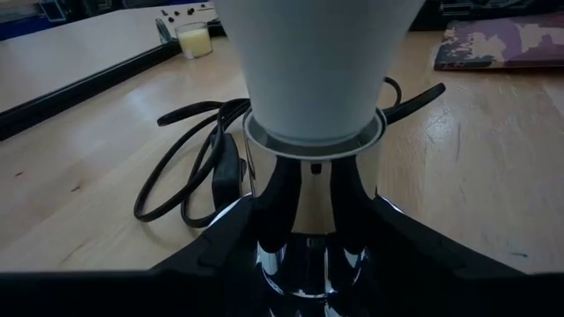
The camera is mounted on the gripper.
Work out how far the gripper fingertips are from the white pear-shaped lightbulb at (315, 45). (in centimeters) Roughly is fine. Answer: 7 centimeters
